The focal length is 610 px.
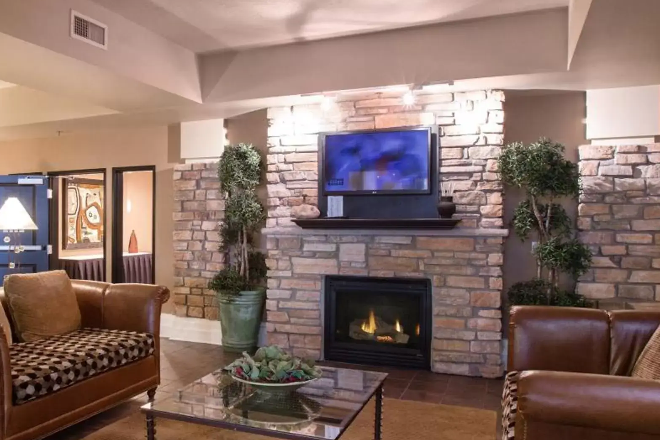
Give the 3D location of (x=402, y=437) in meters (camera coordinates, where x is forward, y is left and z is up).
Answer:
(3.52, -0.40, -1.24)

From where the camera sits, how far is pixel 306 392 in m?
3.00

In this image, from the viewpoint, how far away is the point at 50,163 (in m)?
6.89

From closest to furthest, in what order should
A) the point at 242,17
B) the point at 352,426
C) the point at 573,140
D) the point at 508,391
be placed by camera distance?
1. the point at 508,391
2. the point at 352,426
3. the point at 242,17
4. the point at 573,140

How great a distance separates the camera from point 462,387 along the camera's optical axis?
15.7 feet

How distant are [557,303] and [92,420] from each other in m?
3.55

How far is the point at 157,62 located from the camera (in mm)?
4719

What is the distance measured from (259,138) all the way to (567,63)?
269 cm

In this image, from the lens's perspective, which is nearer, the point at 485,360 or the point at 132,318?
the point at 132,318

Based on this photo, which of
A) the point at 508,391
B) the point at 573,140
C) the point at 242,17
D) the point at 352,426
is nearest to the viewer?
the point at 508,391

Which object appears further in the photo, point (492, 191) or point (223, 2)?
point (492, 191)

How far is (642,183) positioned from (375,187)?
1989 mm

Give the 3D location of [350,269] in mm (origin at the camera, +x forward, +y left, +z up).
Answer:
(5449, -151, -444)

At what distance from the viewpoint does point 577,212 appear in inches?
205

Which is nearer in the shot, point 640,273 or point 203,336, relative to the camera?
point 640,273

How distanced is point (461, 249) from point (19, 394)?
3602mm

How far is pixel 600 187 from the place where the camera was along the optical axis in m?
5.12

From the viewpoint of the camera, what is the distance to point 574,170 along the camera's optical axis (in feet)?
16.7

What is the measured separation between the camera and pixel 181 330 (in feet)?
20.2

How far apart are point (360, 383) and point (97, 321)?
1965 millimetres

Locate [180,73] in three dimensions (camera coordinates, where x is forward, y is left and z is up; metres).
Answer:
(5.05, 1.28, 1.24)

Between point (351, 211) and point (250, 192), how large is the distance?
38.4 inches

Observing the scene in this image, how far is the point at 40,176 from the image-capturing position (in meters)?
6.75
